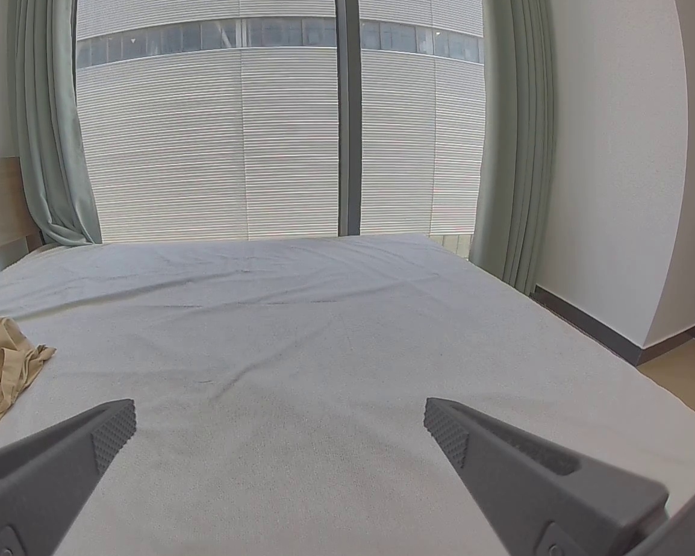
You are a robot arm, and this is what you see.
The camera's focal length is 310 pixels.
* **3D dist point (146, 281) to point (3, 131):** 112.6 centimetres
* **foreground pick, point (3, 131) vs point (394, 415):** point (394, 415)
* **true distance point (347, 106) to point (394, 415):** 133.8 centimetres
